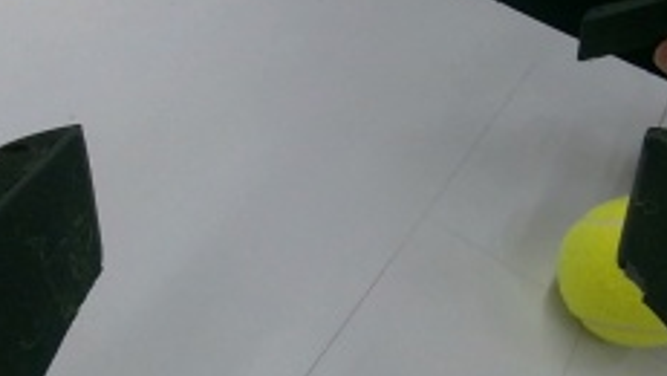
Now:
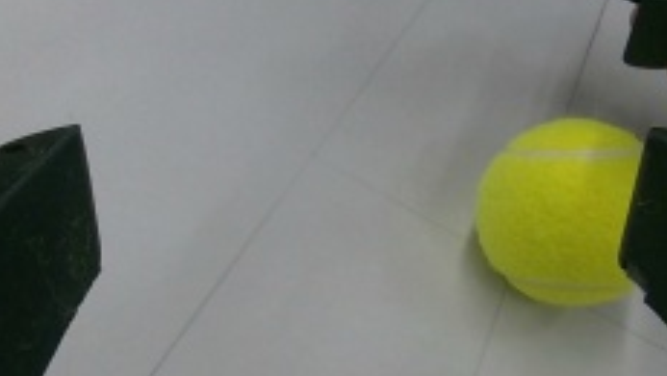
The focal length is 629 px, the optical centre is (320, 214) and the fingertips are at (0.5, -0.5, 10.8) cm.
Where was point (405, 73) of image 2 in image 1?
[498, 151]
